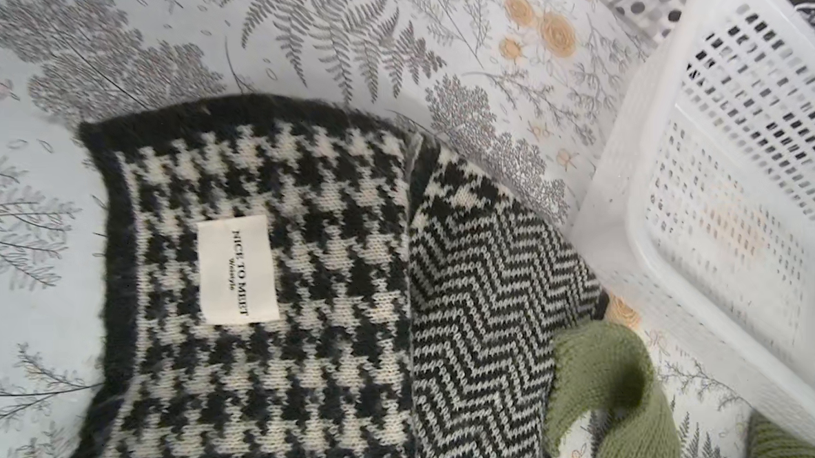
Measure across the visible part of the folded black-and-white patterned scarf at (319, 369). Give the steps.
Physical size: about 25.1 cm
Edge pixels: (104, 343), (550, 397)
Size in the image = sqrt((550 - 104)^2 + (397 - 343)^2) = 449 px
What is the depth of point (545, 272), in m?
0.30
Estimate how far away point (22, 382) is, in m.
0.23
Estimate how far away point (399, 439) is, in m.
0.21
